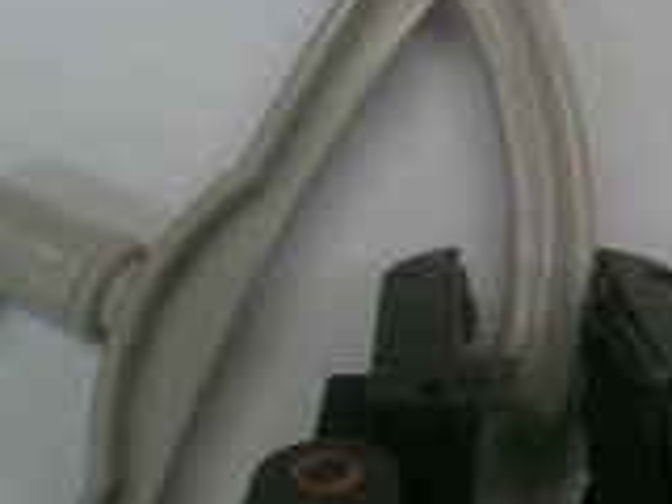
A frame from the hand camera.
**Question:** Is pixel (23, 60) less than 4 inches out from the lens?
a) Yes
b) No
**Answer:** b) No

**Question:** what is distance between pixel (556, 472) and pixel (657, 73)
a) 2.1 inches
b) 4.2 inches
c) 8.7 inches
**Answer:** a) 2.1 inches

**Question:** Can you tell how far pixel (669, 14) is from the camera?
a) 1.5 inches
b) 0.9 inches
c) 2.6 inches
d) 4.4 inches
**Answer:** d) 4.4 inches

